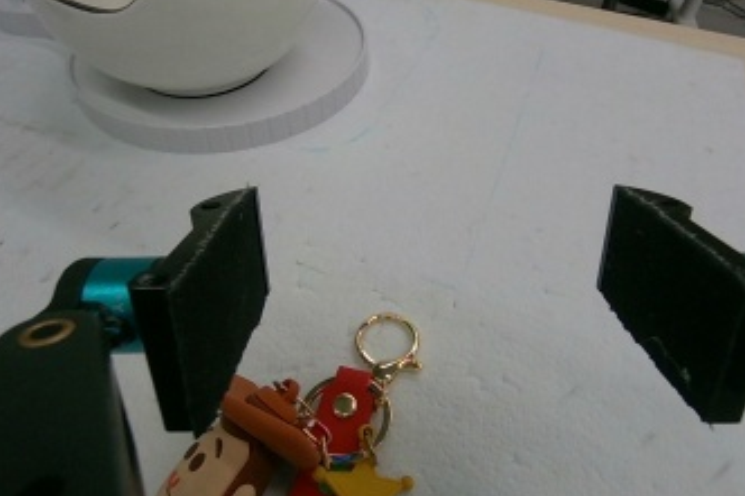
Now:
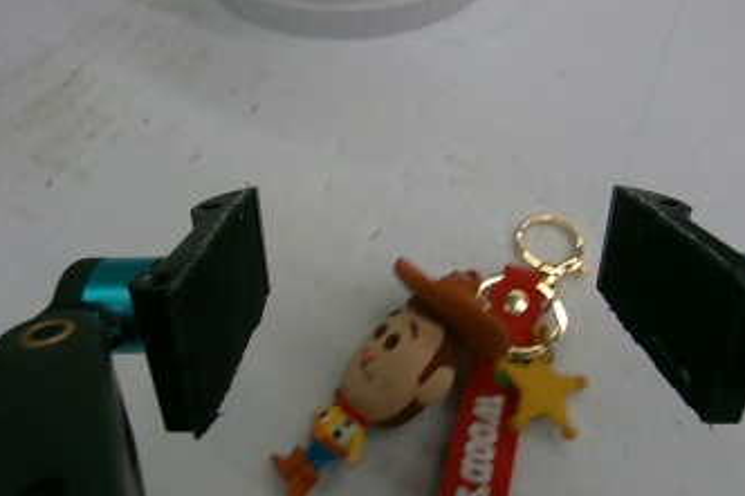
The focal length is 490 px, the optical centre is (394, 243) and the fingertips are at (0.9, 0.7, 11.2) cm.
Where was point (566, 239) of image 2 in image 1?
[405, 334]
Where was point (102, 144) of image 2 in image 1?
out of view
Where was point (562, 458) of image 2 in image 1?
out of view
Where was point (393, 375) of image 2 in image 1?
out of view
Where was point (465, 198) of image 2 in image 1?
[310, 301]
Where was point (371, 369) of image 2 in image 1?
[174, 493]
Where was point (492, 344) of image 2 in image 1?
[304, 456]
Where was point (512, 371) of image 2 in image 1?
[332, 479]
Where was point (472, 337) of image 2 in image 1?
[282, 451]
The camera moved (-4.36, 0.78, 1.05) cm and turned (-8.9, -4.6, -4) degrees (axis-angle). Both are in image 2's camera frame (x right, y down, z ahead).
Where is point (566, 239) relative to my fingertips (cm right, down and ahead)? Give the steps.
Match in image 1: (405, 334)
Lens distortion: small
With the camera's turn undone = (405, 334) rotated by (8.9, 4.6, 4) degrees = (440, 259)
Disparity in x = 440 - 566 = -126 px
Pixels from centre = 440 - 394 = 46 px
Depth = (focal length * move right - pixels from centre * move ahead) / disparity = (490 * (-4.36) - 46 * 1.05) / (-126) = (-2136.4 - 48.3) / (-126) = -2184.7 / (-126) = 17.3 cm
Right of the camera = (x - centre x) * depth / focal length = (566 - 394) * 17.3 / 490 = 6.1 cm
Down from the camera = (y - centre y) * depth / focal length = (239 - 243) * 17.3 / 490 = -0.1 cm
From the fingertips = (right, down, depth) - fingertips = (6.1, -0.1, 17.3) - (0.9, 0.7, 11.2) = (5.2, -0.8, 6.1) cm
Is that point where the fingertips would close? no
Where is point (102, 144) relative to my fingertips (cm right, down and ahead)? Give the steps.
Match in image 1: out of view, so can't triangulate
Depth: about 19.3 cm
Right of the camera: about -11.7 cm
Down from the camera: about -3.9 cm
From the fingertips = (right, down, depth) - fingertips = (-11.7, -3.9, 19.3) - (0.9, 0.7, 11.2) = (-12.6, -4.6, 8.1) cm
Is that point where the fingertips would close? no
